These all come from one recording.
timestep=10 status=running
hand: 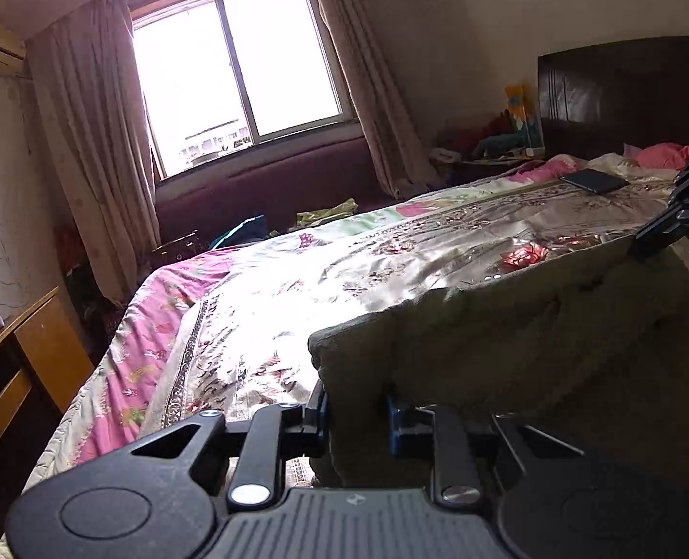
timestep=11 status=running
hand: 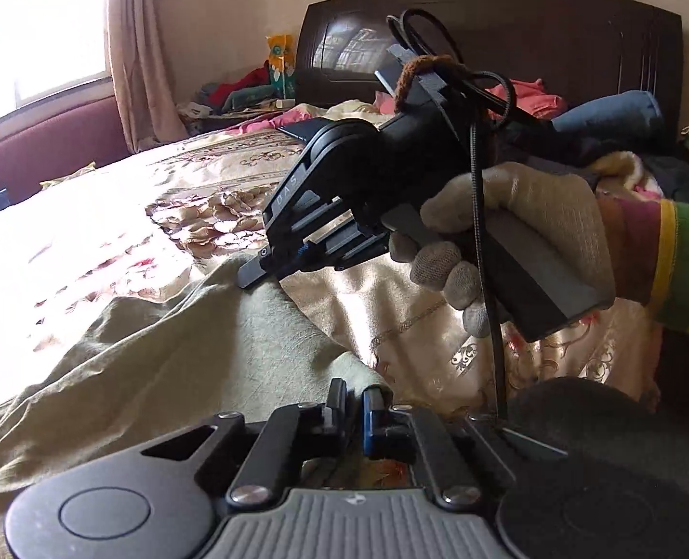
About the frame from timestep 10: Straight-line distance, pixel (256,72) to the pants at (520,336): 2.60 metres.
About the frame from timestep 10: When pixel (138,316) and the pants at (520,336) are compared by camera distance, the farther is pixel (138,316).
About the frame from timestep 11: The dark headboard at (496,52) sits 0.92 metres from the camera.
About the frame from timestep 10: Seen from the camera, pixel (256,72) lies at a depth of 2.18 metres.
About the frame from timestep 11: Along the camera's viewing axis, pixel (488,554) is 0.04 metres out.
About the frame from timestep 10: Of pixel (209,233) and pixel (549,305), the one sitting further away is pixel (209,233).
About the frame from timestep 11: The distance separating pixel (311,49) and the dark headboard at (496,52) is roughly 0.89 metres.
